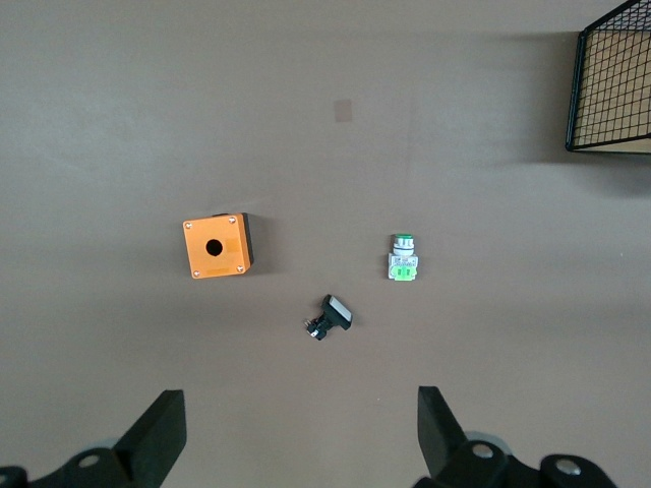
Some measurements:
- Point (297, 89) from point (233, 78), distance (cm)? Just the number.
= 8.8
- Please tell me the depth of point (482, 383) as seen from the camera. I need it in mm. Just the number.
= 605
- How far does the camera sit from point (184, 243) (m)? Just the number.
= 0.571
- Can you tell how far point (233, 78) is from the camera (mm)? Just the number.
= 535
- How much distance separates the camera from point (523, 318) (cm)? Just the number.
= 58.8
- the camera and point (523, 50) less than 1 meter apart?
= Yes.
